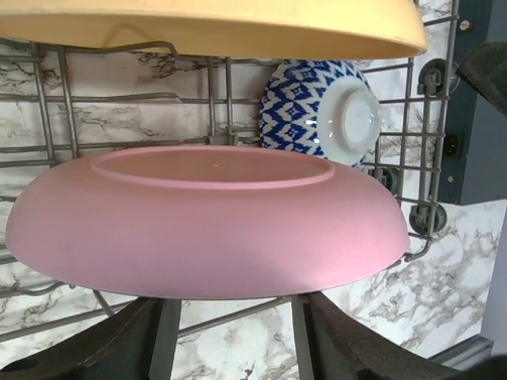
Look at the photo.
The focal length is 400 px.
Under 80 millimetres from my fingertips to the pink plate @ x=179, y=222? Write 1 for yes and 0 for no. 1
Am I to the right of the blue-white bowl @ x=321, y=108, meaning I should slide left? Write 1 for yes and 0 for no. 0
How deep is the blue-white bowl relative to the fingertips, in the gripper's pointing direction in millimeters? 185 millimetres
